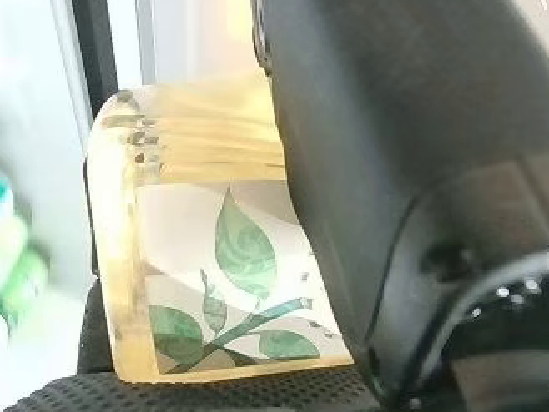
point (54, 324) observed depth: 67cm
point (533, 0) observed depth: 30cm
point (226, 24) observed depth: 37cm
